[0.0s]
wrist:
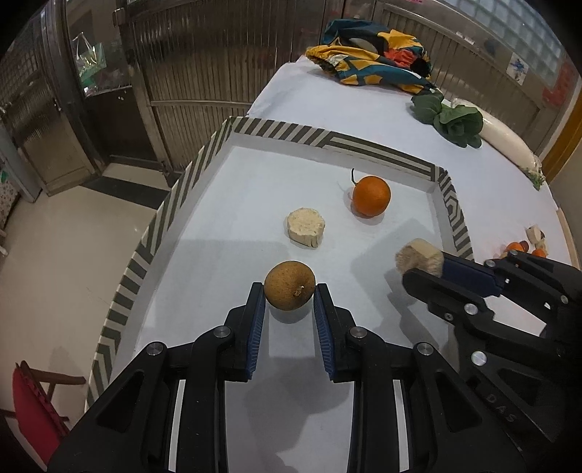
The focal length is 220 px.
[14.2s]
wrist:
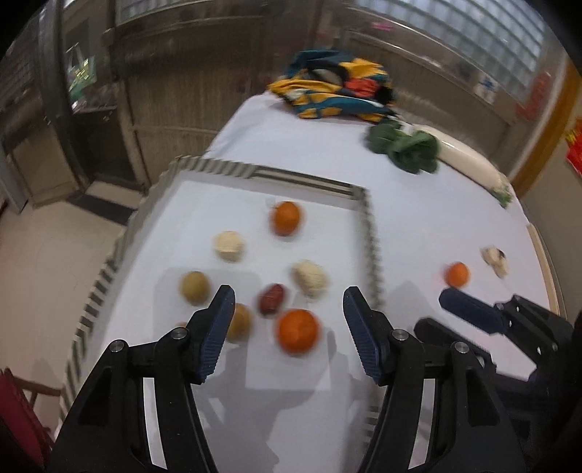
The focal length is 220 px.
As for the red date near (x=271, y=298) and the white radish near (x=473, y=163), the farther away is the white radish.
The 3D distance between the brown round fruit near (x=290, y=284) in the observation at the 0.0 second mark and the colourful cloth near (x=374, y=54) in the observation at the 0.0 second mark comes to 46.9 centimetres.
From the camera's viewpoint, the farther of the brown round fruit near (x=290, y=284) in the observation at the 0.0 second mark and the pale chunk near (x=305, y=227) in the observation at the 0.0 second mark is the pale chunk.
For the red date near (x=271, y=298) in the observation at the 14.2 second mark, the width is 1.9 centimetres.
